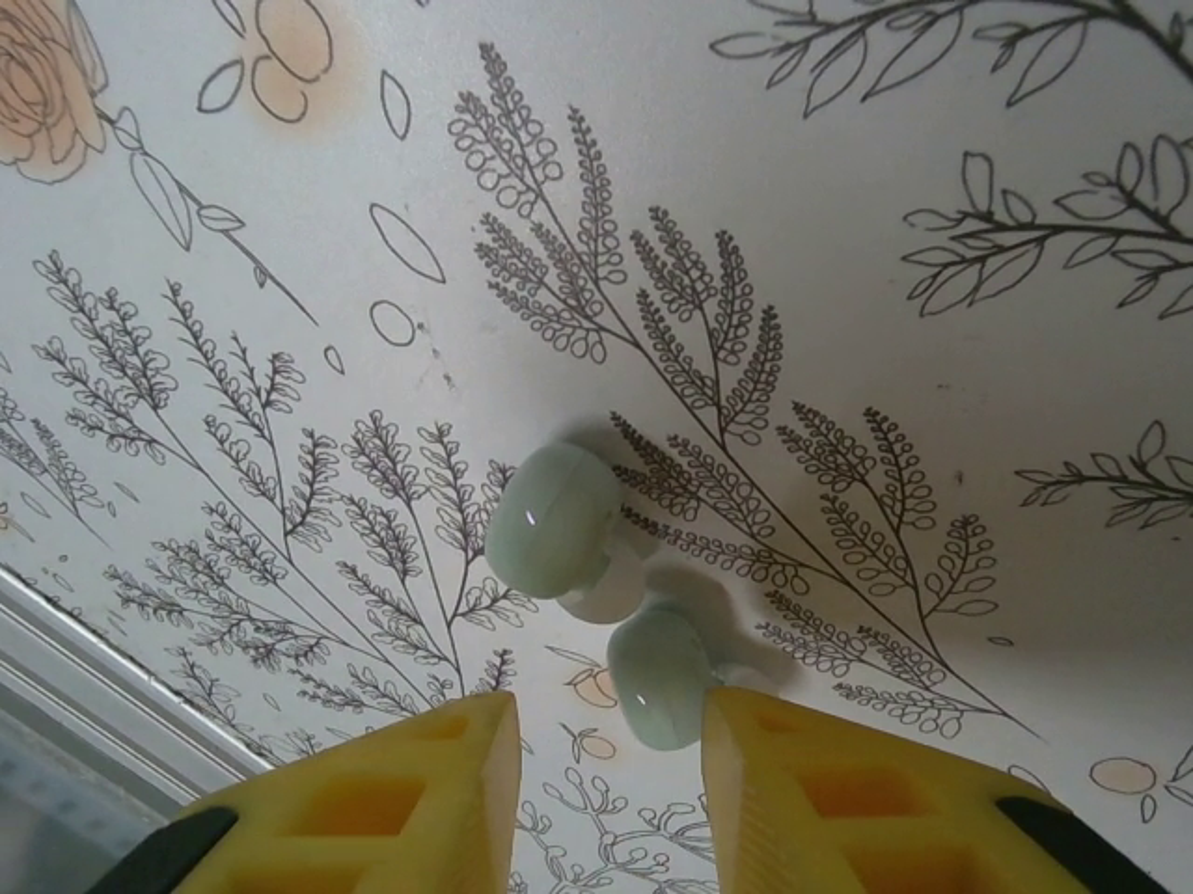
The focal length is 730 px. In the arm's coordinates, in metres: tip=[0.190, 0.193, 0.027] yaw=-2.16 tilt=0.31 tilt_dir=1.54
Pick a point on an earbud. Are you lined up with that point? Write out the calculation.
Earbud: pixel (552, 548)
Where the gripper would land: (629, 660)
Error right in the image ≈ -0.008 m
Error up in the image ≈ 0.023 m
Image right, in the arm's axes = (cos(yaw), sin(yaw)) = (cos(-2.16), sin(-2.16)) = (-0.556, -0.831)
Image up, in the arm's axes = (-sin(yaw), cos(yaw)) = (0.831, -0.556)
Move = error right × image right + error up × image up = -0.008 × (-0.556, -0.831) + 0.023 × (0.831, -0.556) = (0.024, -0.006) m
New position = tip + move = (0.190, 0.193) + (0.024, -0.006) = (0.214, 0.187) m
Length of the move = √(0.024² + (-0.006)²) = 0.025 m
Lined up (within 0.02 m)? 0.025 ≥ 0.02, so no
